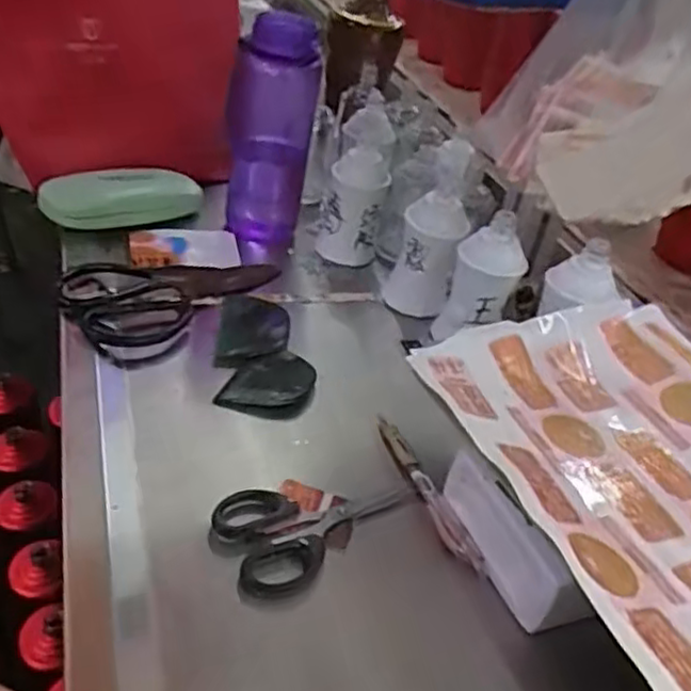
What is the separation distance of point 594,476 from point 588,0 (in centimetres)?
29.3

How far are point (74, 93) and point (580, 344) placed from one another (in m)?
0.512

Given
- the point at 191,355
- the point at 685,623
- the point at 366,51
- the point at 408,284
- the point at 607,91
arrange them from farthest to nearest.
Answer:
the point at 366,51 > the point at 408,284 > the point at 191,355 > the point at 607,91 > the point at 685,623

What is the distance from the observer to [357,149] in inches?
26.48

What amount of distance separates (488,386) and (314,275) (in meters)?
0.242

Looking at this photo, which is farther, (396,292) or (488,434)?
(396,292)

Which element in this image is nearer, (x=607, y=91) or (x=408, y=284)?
(x=607, y=91)

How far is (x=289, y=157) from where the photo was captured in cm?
69.5

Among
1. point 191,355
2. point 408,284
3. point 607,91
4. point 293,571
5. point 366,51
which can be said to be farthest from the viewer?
point 366,51

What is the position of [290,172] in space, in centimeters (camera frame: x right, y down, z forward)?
(-5.3, -16.7, 70.0)

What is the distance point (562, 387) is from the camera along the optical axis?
51.8 cm

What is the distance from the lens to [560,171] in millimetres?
522

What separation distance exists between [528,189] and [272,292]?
0.232m

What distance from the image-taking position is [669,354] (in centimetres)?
54.1

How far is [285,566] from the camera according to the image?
1.332ft

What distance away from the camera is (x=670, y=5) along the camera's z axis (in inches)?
18.04

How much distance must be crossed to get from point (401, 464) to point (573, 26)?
11.87 inches

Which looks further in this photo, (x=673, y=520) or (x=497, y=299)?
(x=497, y=299)

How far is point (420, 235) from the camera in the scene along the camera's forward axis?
61.8cm

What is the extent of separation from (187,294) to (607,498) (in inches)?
13.97

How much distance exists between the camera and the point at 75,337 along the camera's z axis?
53.0cm

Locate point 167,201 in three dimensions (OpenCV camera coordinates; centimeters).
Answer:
(-16.7, -13.6, 67.9)

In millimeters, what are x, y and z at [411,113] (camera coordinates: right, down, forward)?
(70, -251, 795)
